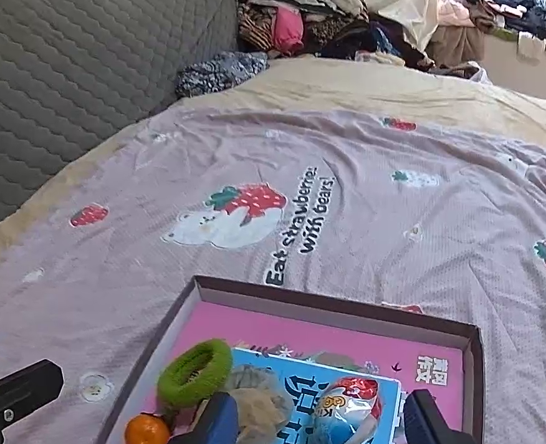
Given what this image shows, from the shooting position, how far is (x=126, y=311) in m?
0.408

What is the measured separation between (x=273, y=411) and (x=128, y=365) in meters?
0.174

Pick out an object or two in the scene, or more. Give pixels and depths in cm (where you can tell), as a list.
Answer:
- beige cloth pouch (259, 408): 25.7 cm
- green fuzzy ring (169, 386)
- shallow tray (477, 364): 28.9 cm

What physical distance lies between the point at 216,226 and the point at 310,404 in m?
0.289

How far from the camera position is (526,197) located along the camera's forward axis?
534mm

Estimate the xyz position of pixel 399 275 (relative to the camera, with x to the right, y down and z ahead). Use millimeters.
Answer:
(146, 60, 424)

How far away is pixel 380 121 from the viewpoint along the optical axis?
81.3cm

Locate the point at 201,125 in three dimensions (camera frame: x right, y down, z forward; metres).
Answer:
(-0.165, -0.222, 0.846)

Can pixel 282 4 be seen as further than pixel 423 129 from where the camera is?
Yes

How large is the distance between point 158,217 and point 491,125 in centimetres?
84.2

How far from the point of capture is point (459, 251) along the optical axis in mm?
444

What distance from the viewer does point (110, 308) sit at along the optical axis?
413 mm

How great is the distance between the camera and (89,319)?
0.401 metres

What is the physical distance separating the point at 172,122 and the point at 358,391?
79.9 cm

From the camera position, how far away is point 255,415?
254mm

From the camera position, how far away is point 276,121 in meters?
0.825

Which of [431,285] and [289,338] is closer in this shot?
[289,338]

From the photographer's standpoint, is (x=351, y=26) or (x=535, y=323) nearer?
(x=535, y=323)
